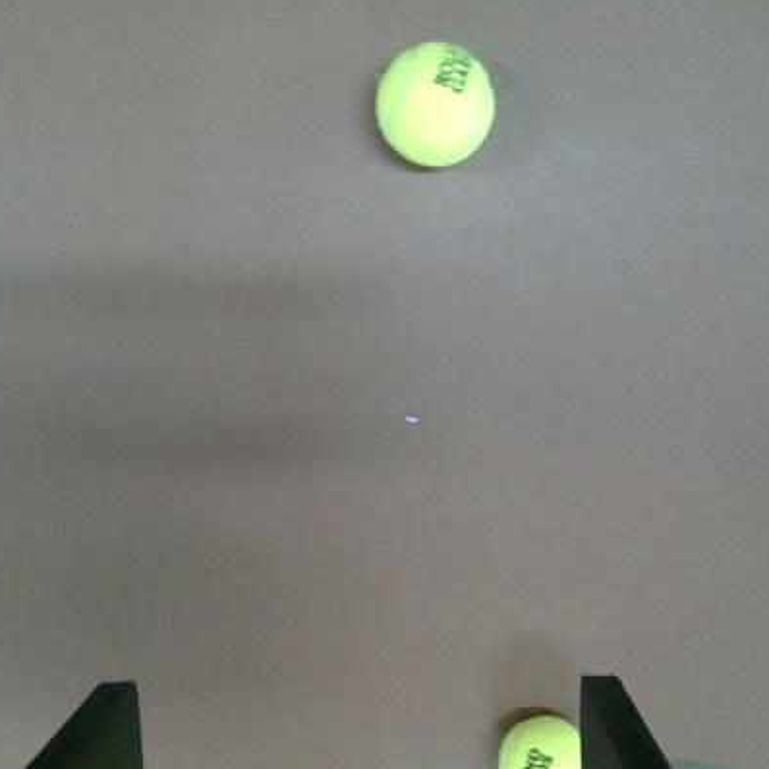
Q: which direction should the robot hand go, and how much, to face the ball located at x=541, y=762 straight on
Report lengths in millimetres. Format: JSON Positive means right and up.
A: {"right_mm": 107, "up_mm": -224}
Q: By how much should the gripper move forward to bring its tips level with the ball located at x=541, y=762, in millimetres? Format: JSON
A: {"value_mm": 336}
